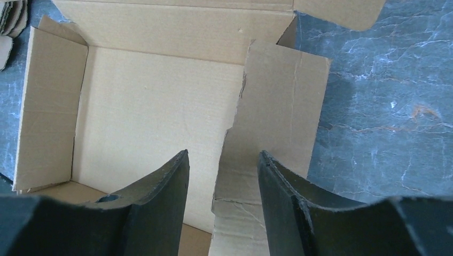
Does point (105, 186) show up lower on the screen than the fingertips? yes
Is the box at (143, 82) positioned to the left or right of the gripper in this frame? left
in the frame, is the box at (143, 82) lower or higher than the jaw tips higher
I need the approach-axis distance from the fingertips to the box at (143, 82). 13.2 cm
